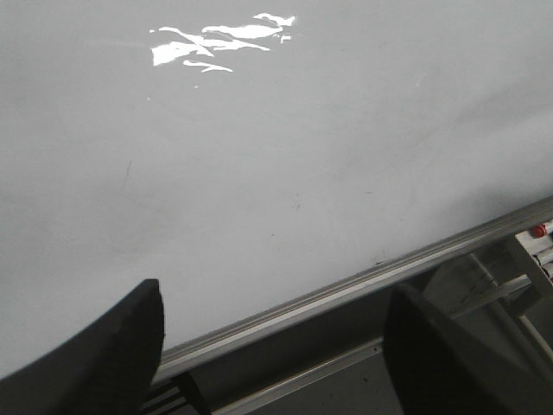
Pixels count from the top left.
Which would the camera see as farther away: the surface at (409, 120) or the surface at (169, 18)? surface at (409, 120)
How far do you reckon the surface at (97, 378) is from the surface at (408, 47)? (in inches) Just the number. 10.3
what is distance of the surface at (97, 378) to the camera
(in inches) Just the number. 2.9
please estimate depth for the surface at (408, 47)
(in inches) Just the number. 10.8
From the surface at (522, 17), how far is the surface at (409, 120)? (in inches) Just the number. 4.0
